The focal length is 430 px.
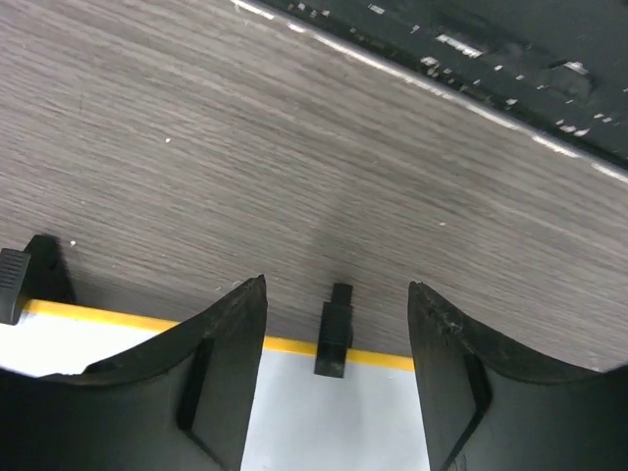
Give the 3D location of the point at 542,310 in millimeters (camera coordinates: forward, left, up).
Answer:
(193, -108, -36)

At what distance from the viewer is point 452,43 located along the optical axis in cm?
13.6

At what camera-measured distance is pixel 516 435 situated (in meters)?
0.057

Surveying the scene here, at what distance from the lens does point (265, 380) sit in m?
0.188

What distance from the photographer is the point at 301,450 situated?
0.181 metres

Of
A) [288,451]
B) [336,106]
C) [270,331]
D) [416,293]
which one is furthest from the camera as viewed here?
[270,331]

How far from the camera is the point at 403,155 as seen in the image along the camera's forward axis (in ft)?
0.525

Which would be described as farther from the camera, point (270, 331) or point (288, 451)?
point (270, 331)

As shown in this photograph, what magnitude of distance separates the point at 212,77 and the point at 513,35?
103mm

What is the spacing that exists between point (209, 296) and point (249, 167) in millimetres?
77

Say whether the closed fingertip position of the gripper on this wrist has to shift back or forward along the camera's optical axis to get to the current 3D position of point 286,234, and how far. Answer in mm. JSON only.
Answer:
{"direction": "forward", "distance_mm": 38}

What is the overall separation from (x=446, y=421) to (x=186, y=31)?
0.470 feet

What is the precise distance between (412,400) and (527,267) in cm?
7.9

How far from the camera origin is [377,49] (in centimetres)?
14.1

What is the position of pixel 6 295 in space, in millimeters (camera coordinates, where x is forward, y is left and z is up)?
(185, 129, -25)

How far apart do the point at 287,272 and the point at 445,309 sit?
10.1 centimetres

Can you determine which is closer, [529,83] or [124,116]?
[529,83]

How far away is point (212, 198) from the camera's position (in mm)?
182

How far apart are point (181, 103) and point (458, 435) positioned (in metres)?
0.142

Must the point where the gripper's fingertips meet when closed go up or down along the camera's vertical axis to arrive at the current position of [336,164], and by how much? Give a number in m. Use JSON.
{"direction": "up", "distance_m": 0.047}

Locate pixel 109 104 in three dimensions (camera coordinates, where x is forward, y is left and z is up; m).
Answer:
(0.165, 0.077, 0.050)

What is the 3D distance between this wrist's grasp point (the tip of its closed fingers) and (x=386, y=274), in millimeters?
50

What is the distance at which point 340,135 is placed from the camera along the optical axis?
0.523 feet

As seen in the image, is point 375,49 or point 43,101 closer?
point 375,49

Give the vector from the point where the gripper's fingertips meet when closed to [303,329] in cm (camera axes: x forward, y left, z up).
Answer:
(7.0, 1.3, -2.9)

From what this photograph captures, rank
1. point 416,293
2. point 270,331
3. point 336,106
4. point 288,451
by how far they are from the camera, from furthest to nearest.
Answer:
1. point 270,331
2. point 288,451
3. point 336,106
4. point 416,293

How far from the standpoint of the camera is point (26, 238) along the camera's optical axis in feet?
0.684
